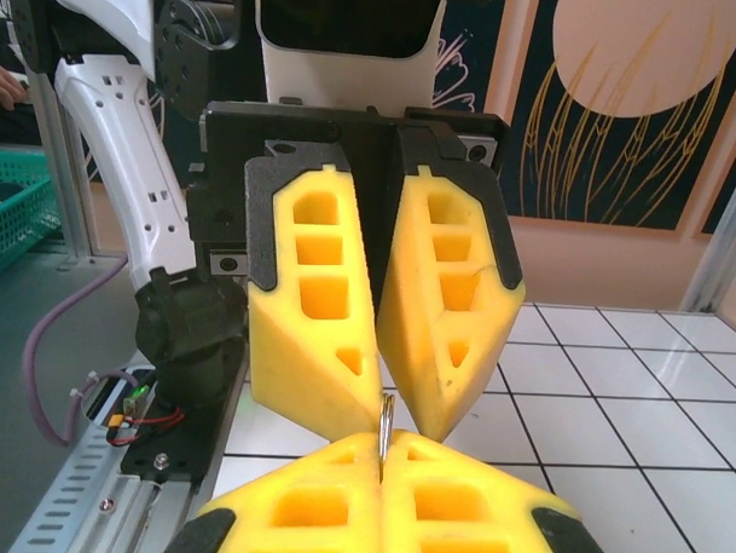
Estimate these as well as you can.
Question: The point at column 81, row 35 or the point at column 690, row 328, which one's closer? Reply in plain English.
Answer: The point at column 81, row 35 is in front.

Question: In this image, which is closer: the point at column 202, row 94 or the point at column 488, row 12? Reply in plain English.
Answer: The point at column 202, row 94, I think.

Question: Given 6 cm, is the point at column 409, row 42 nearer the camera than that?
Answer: no

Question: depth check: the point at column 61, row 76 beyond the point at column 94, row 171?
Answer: no

